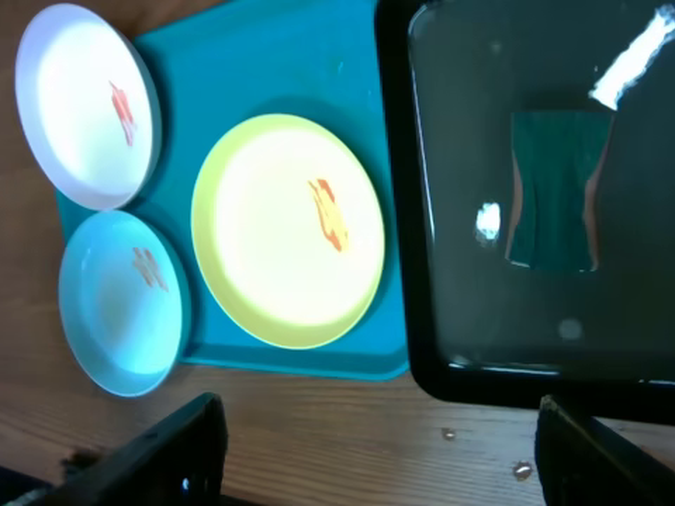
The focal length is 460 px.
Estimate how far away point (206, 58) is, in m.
0.39
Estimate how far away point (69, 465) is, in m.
0.58
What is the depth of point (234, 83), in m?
0.38
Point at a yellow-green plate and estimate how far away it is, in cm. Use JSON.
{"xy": [287, 217], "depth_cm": 37.6}
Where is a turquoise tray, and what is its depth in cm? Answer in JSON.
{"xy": [262, 56], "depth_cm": 36.8}
